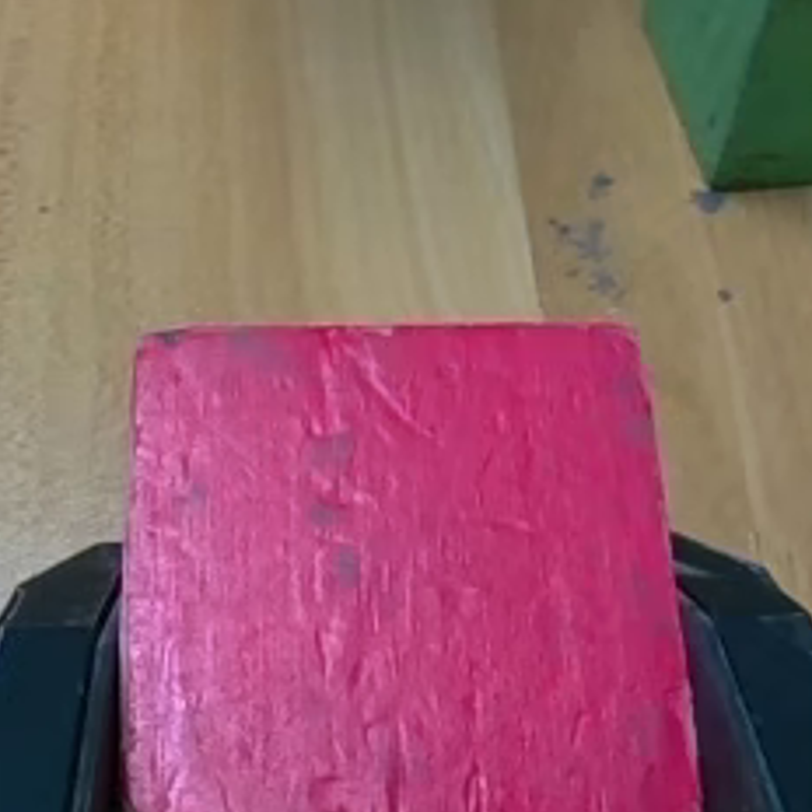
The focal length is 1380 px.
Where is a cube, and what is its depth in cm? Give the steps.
Pixel: (397, 610)
Opposite edges: (122, 632), (682, 622)
Size in pixels = √((682 - 122)² + (632 - 622)²) = 560 px
Real size ≈ 4.3 cm
Distance = focal length · real size / size in pixels = 1380 · 4.3 / 560 = 10.6 cm
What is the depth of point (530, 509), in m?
0.11
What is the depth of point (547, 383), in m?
0.11
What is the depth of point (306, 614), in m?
0.11
